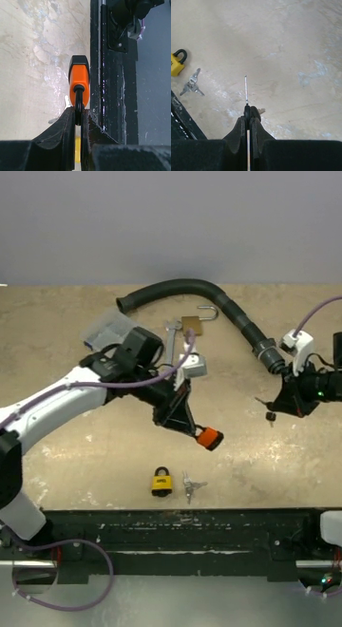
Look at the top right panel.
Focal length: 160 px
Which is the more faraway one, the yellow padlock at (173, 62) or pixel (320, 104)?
The yellow padlock at (173, 62) is more distant.
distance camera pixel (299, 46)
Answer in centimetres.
Around 31.0cm.
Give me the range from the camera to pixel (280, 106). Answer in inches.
Maybe 12.4in.
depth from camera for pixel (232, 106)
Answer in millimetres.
Maybe 340mm.
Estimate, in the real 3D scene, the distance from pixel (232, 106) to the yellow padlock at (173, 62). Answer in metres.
Looks like 0.169m.
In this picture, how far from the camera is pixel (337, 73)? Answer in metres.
The camera is 0.293m from pixel (337, 73).
